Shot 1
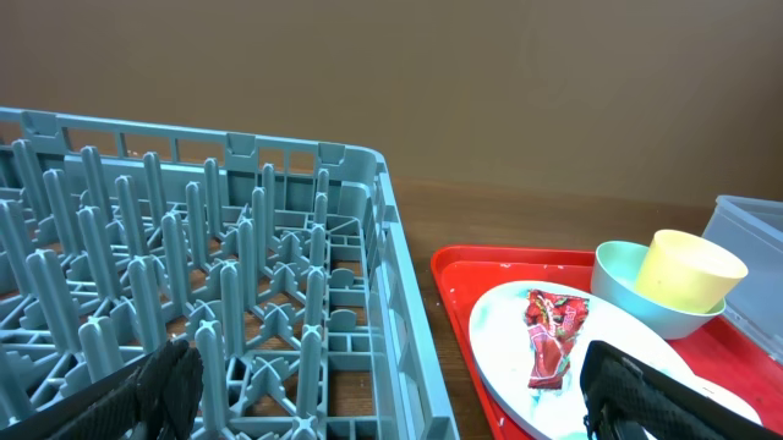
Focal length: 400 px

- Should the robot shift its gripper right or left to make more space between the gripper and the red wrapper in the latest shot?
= left
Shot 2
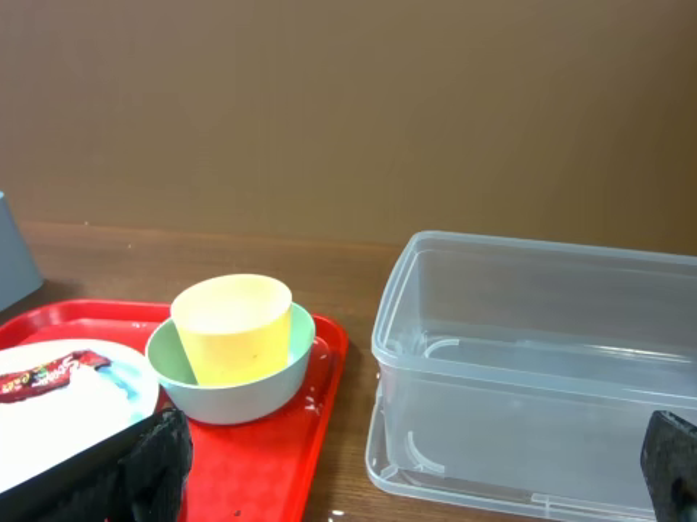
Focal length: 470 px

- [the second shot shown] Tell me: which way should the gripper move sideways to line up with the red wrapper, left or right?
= left
